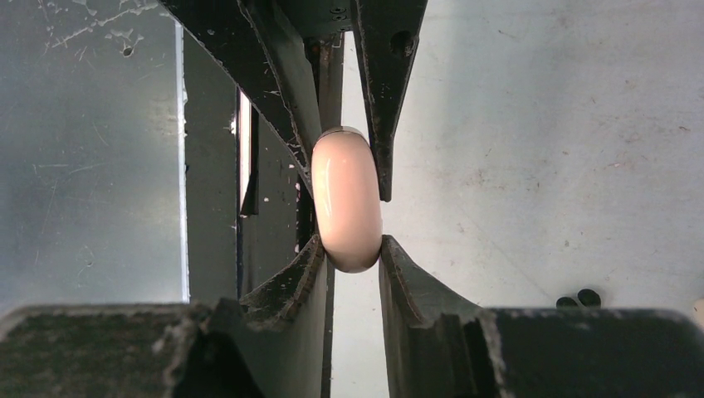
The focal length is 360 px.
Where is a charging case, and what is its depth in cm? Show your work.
Position in the image: (347, 200)
Opposite edges: (336, 127), (357, 272)
Size in pixels = sqrt((357 - 336)**2 + (272 - 127)**2) = 147 px
Physical size ~ 5.2 cm
Depth = focal length * physical size / size in pixels = 360 * 5.2 / 147 = 12.7 cm
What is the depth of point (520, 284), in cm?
25.1
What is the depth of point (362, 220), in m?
0.120
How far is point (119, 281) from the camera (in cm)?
38.7
